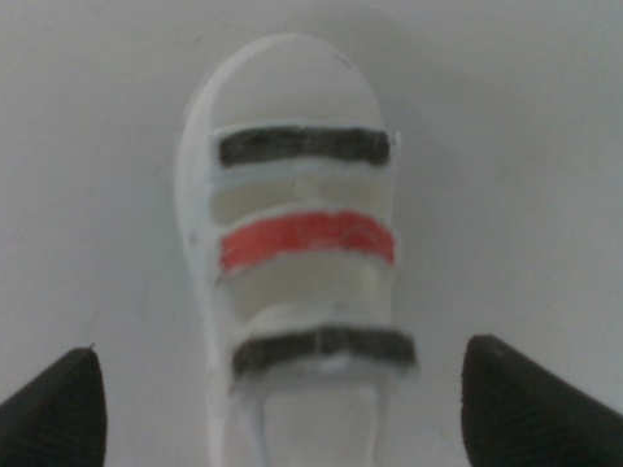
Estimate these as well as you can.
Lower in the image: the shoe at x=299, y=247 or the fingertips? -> The fingertips.
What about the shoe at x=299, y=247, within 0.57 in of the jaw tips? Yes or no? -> No.
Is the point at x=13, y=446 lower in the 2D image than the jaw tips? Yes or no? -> Yes.
